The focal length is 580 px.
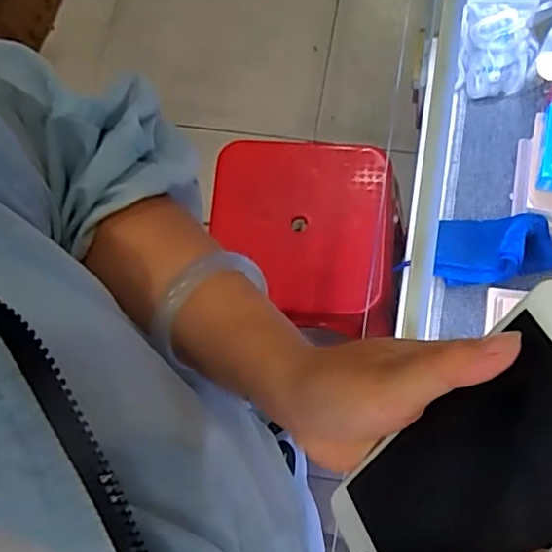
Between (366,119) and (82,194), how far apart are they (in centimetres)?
126.9

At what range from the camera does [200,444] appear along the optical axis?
0.23 m

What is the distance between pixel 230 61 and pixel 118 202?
139.4 centimetres

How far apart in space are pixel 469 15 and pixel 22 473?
730mm

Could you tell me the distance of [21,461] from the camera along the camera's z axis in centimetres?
17.1

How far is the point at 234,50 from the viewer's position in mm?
1627

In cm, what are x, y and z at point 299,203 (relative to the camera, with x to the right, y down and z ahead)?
(4.8, -10.9, 96.1)

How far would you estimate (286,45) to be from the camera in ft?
5.26

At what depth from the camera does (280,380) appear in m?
0.24

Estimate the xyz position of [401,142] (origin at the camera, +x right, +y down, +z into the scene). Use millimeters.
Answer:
(313, -310, 1409)

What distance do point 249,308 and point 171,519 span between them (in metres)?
0.10

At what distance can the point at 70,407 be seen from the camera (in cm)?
17.6

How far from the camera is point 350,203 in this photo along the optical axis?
3.110ft

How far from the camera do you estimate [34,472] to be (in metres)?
0.17

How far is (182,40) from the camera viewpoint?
1.64 m

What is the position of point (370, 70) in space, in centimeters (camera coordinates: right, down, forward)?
(25.1, -49.9, 149.8)
